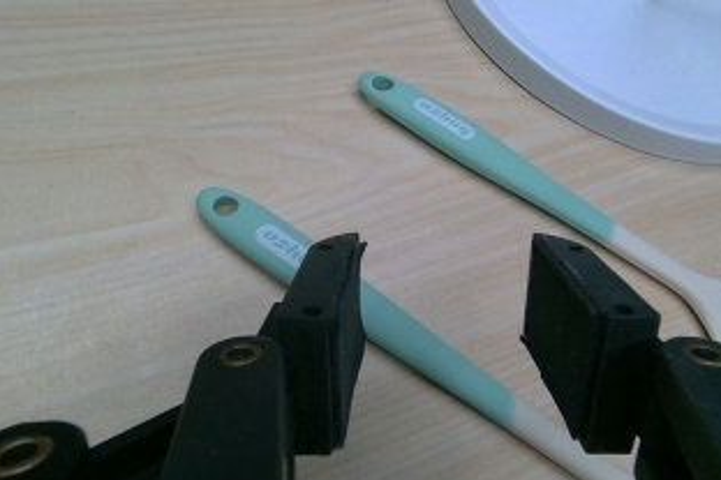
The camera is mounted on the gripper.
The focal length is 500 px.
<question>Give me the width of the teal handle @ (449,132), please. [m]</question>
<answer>0.014</answer>
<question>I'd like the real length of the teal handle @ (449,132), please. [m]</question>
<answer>0.105</answer>
